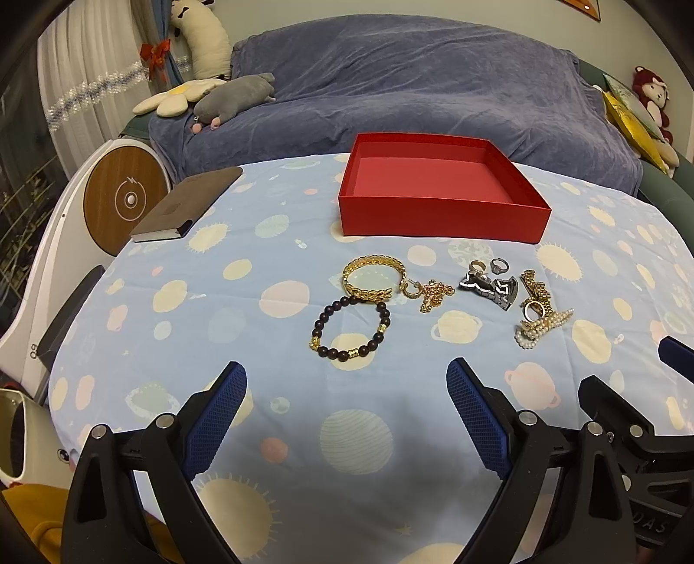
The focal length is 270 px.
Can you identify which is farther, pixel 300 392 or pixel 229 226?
pixel 229 226

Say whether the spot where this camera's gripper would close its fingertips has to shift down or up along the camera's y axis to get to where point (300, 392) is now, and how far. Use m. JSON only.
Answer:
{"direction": "down", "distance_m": 0.038}

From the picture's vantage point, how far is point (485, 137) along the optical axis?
2.336ft

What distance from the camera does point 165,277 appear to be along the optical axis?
28.7 centimetres

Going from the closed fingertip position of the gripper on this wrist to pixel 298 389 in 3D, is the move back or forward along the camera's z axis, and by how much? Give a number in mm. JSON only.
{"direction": "forward", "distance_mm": 54}

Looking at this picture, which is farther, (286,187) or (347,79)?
(347,79)

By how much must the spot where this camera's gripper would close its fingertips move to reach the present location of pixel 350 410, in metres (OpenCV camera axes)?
(0.001, 0.046, 0.041)

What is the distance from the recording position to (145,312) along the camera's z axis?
250 mm

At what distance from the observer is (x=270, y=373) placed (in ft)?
0.636

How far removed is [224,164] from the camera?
35.35 inches

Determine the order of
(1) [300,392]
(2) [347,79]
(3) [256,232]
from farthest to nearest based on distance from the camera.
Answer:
(2) [347,79] > (3) [256,232] > (1) [300,392]

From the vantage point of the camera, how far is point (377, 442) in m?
0.154

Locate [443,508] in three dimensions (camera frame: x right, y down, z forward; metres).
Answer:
(0.058, 0.133, 0.118)

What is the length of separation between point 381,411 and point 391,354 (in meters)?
0.046

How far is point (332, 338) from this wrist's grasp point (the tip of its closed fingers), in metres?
0.082

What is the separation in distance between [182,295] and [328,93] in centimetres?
116.4

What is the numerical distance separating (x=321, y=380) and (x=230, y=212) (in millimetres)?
302

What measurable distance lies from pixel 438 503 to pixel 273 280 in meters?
0.238

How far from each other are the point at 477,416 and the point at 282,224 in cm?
30.4

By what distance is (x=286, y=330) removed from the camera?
0.220 metres

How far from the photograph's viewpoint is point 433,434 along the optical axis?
15.3 cm

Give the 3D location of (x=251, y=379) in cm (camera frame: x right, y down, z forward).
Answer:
(-7.5, 6.8, 19.2)

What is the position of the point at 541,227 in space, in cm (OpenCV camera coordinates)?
(22.0, -7.4, 24.2)

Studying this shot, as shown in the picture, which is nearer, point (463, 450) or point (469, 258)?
point (463, 450)

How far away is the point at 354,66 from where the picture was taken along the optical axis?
922mm

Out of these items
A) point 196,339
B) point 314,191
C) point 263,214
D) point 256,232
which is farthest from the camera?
point 314,191

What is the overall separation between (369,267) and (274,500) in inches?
8.50
